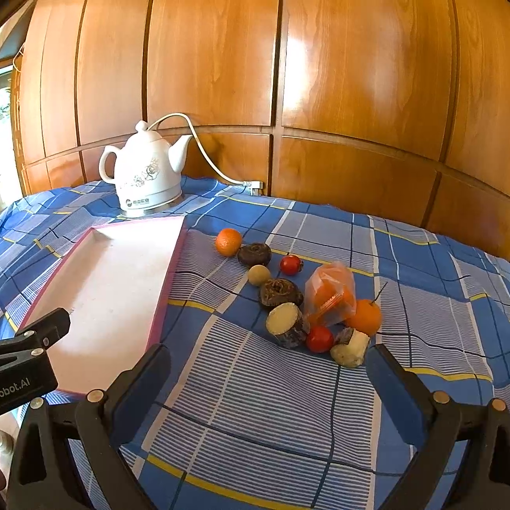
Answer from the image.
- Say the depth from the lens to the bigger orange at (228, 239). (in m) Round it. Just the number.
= 0.32
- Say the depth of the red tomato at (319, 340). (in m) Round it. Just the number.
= 0.22
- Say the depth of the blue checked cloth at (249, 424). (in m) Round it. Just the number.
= 0.16
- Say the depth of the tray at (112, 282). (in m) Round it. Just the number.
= 0.28
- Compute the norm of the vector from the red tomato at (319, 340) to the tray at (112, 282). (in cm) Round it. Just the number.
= 27
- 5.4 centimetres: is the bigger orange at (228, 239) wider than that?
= Nope.
